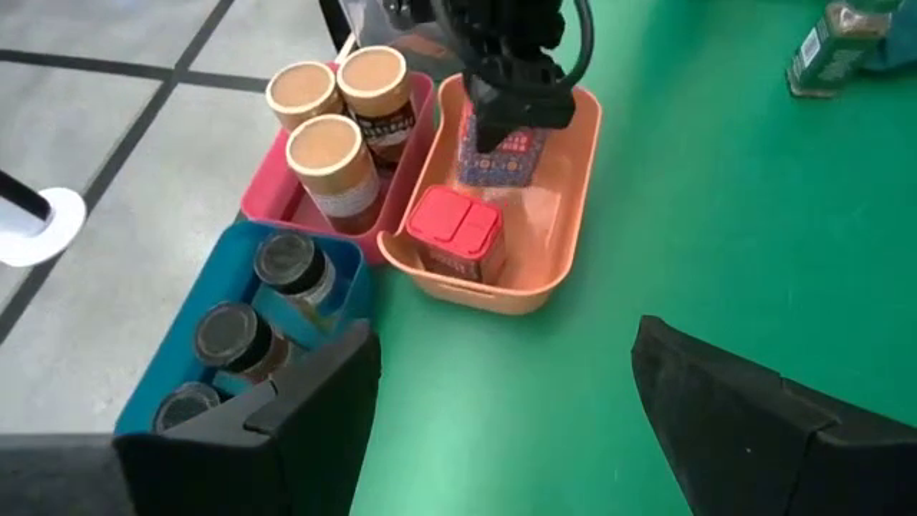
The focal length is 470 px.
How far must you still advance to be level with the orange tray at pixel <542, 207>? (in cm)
Something like 33.4 cm.
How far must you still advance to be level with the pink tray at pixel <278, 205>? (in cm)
Something like 33.6 cm.
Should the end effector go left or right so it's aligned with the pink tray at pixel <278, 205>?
Left, I think.
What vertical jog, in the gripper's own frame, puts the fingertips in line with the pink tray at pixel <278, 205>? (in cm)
You'd move 4.4 cm down.
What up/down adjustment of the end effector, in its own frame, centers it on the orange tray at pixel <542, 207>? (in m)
The gripper should go 0.045 m down.
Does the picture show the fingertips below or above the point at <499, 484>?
In the picture, the fingertips are above the point at <499, 484>.
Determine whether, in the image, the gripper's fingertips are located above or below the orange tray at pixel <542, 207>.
The gripper's fingertips appear below the orange tray at pixel <542, 207> in the image.
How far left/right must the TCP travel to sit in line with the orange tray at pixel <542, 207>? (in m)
0.064 m to the right.
